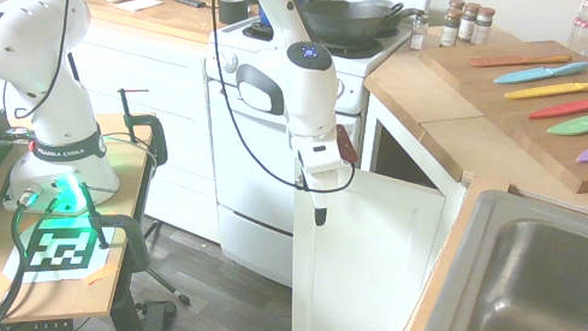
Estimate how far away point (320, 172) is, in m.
0.789
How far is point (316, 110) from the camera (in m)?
0.742
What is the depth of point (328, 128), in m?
0.782
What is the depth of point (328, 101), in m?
0.742
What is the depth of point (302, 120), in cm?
76.4
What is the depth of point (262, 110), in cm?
77.6
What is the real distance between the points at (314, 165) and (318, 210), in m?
0.144
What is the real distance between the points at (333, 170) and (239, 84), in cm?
20.9
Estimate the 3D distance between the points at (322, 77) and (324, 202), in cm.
21.6
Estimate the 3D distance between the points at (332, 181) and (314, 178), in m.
0.031
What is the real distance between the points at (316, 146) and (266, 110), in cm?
10.2
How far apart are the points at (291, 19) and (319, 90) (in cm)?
16.6
